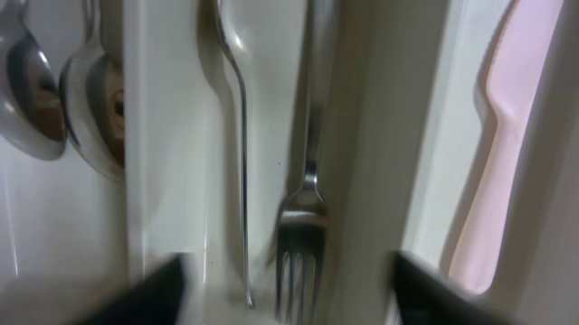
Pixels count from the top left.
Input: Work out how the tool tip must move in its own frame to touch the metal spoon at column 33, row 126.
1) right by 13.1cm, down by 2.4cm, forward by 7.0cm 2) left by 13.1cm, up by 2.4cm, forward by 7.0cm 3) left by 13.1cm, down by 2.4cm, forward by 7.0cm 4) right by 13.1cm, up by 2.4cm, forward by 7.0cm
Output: 2
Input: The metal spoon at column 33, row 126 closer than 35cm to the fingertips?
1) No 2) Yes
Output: 2
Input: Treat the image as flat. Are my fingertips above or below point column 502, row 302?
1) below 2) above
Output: 2
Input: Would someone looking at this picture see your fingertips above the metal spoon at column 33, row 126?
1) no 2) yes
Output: 1
